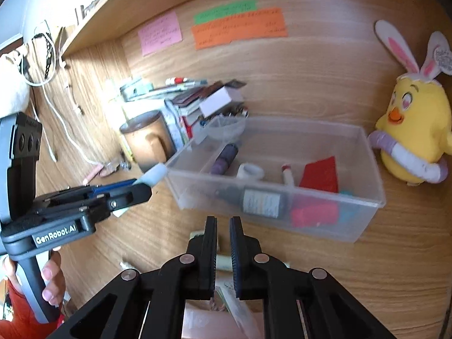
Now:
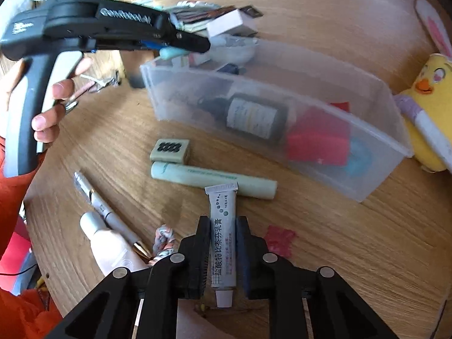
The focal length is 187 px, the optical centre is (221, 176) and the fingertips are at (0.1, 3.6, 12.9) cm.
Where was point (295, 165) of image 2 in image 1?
[300, 229]
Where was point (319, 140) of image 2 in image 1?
[315, 211]
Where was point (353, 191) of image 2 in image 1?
[348, 236]
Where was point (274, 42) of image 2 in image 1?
[260, 116]
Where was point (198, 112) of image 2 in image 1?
[216, 201]
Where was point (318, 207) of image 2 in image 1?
[323, 256]
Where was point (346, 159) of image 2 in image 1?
[337, 218]
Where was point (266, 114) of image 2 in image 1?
[273, 200]
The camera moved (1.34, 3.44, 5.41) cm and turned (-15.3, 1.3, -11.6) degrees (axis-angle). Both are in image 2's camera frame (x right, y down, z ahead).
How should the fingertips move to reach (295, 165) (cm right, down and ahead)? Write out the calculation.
In image 1: (300, 229)
Lens distortion: too large to triangulate
Depth ≈ 15.7 cm
Right of the camera ≈ 6.6 cm
Down from the camera ≈ -1.0 cm
From the fingertips = (right, down, depth) − fingertips = (6.6, -1.0, 15.7) − (0.1, 3.6, 12.9) = (6.5, -4.6, 2.8) cm
Would the fingertips close on that exact spot? no
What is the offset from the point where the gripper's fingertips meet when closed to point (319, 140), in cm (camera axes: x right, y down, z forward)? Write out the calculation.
In image 1: (315, 211)
Lens distortion: too large to triangulate
Depth ≈ 12.1 cm
Right of the camera ≈ 7.2 cm
Down from the camera ≈ -2.6 cm
From the fingertips = (right, down, depth) − fingertips = (7.2, -2.6, 12.1) − (0.1, 3.6, 12.9) = (7.1, -6.2, -0.8) cm
Would the fingertips close on that exact spot? no
